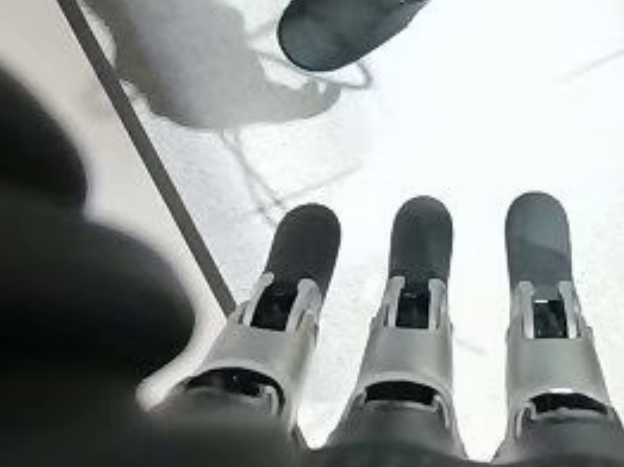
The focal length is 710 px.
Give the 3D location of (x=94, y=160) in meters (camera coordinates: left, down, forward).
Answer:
(0.120, -0.040, 0.424)

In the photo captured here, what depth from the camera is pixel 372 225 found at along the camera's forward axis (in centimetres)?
56.0

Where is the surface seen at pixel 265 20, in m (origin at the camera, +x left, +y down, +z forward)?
(0.032, -0.154, 0.531)

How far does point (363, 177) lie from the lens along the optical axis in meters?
0.552

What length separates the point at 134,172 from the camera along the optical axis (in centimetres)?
46.1

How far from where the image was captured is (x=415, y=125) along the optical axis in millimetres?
539

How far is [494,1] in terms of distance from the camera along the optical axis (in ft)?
1.687

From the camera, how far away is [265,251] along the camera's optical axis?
22.41 inches

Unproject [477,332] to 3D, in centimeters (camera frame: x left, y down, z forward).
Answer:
(-13.6, 8.3, 57.2)

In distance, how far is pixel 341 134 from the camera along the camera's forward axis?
1.792 feet

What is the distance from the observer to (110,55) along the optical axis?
542 mm

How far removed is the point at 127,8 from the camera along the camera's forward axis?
1.757 ft
